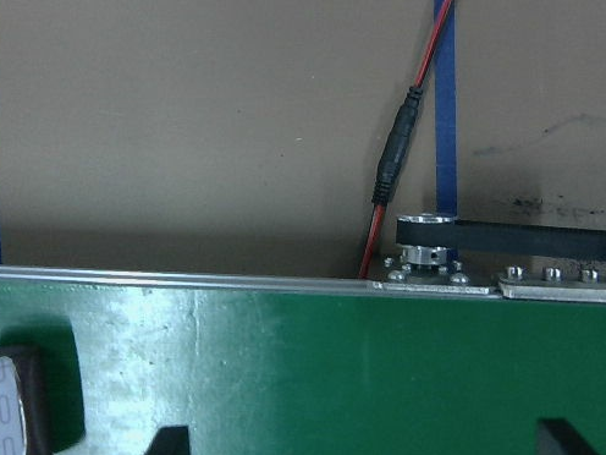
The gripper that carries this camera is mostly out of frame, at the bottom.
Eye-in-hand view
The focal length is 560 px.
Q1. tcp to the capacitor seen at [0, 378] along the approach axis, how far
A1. 0.074m or so.

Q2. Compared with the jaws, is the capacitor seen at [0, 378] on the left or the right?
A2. I'm going with left.

